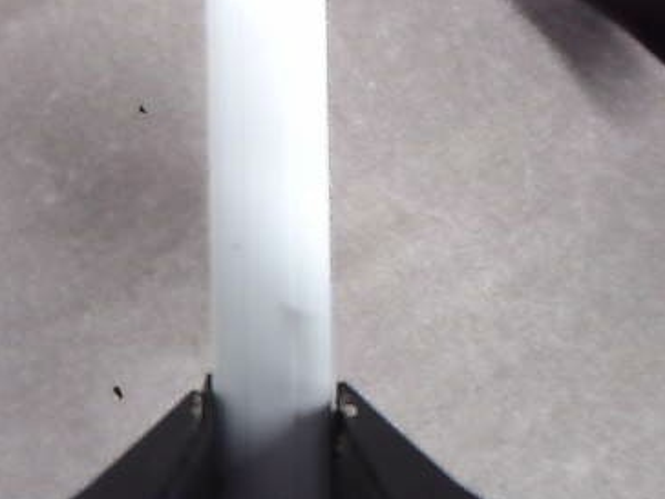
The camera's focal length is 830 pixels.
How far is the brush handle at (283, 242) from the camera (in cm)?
12.2
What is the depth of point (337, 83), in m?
0.370
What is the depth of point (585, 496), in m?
0.324
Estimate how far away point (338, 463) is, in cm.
11.7
